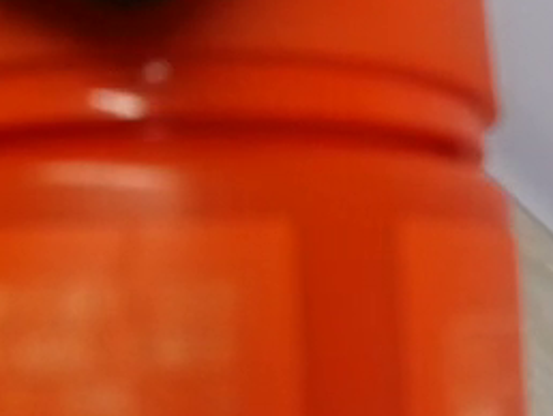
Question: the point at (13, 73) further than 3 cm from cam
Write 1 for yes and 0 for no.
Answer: 1

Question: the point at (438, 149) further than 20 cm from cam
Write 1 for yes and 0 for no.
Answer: 0

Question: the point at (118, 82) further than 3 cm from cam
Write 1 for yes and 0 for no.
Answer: 1

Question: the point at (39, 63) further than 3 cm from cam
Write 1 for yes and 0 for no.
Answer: 1

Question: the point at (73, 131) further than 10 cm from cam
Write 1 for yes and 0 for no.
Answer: 0

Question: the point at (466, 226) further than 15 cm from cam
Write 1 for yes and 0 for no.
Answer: 0

